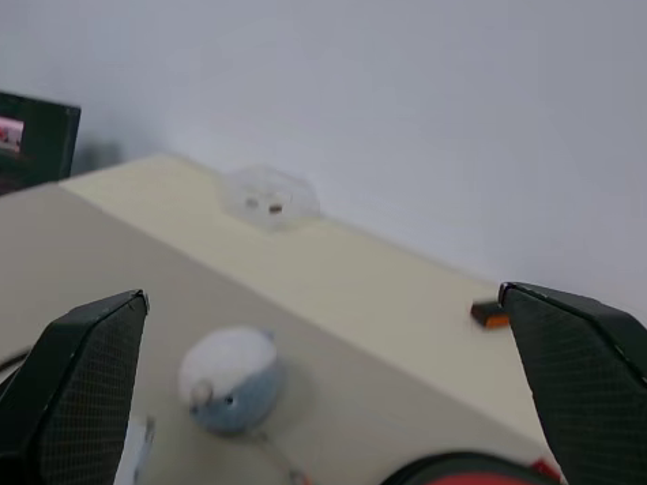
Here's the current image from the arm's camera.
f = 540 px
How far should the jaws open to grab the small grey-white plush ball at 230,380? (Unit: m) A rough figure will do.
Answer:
roughly 0.07 m
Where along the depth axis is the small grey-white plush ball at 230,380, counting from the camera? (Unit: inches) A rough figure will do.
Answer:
roughly 14 in
